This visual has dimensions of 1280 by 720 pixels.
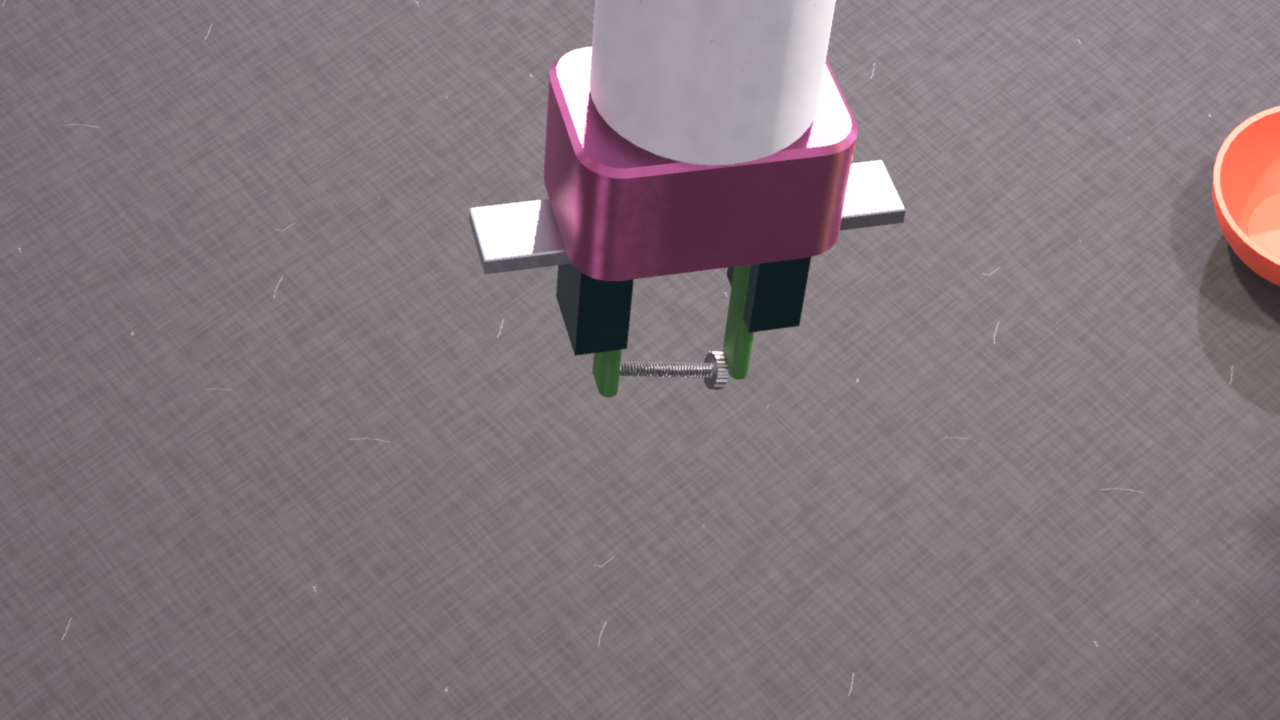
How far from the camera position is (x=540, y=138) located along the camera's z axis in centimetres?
123.1

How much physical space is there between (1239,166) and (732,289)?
55.3 centimetres

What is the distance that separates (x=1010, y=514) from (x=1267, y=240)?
21.1 centimetres

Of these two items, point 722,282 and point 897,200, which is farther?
point 722,282

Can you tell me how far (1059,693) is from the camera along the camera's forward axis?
105.6cm

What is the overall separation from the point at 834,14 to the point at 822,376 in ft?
0.768

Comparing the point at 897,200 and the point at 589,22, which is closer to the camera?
the point at 897,200

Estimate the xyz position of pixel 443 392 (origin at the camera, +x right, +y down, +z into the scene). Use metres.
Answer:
(-0.096, 0.016, 1.145)

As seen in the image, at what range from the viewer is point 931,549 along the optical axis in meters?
1.096

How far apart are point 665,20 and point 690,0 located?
0.010 metres

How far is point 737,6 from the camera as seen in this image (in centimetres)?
58.8

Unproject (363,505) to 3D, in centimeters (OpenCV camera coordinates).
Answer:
(-13.1, 6.9, 111.1)

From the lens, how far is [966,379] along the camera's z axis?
3.765 ft

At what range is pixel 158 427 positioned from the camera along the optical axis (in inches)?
44.70

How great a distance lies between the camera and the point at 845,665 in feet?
3.492

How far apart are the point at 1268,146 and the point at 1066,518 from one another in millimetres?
236

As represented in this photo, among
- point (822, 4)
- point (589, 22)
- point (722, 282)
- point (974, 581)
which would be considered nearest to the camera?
point (822, 4)

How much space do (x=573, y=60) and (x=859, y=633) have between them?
18.93 inches

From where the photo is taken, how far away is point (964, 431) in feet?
3.712

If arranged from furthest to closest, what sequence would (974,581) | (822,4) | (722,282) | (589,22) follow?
(589,22), (722,282), (974,581), (822,4)

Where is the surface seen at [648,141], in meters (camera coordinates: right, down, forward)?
(0.002, -0.058, 0.626)

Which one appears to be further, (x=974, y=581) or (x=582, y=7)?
(x=582, y=7)

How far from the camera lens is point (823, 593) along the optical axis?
108.4 centimetres
